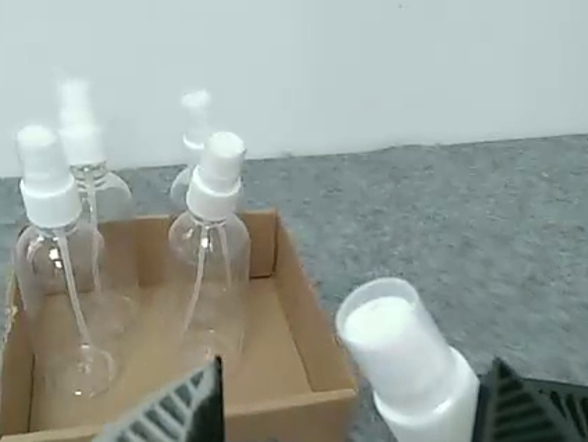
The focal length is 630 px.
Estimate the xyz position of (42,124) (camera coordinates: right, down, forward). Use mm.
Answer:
(-193, -74, 489)

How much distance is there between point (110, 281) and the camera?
337 mm

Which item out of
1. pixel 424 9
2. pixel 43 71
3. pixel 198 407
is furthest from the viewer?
pixel 424 9

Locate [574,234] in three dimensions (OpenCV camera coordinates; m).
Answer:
(0.231, 0.011, 0.518)

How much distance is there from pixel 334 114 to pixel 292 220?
130mm

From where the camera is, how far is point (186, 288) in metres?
0.32

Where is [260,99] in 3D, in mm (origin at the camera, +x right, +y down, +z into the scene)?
(-28, -103, 540)

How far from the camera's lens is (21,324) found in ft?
1.06

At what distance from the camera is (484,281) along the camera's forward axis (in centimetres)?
45.3

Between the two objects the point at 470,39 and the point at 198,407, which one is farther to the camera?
the point at 470,39

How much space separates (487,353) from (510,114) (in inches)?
12.89

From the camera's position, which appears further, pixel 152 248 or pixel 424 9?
pixel 424 9

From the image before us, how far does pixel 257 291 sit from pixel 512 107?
0.36 meters

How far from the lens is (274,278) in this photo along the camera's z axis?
419 mm

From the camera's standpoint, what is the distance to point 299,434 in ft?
0.94

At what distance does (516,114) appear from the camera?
2.107ft

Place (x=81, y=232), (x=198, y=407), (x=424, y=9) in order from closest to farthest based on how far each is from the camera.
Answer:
1. (x=198, y=407)
2. (x=81, y=232)
3. (x=424, y=9)

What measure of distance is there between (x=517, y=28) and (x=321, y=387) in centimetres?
40.9

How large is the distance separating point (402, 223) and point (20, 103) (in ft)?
1.00

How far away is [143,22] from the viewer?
47.4 cm

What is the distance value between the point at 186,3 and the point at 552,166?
0.37 meters

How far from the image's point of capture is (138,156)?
531 mm

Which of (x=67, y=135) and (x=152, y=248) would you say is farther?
(x=152, y=248)
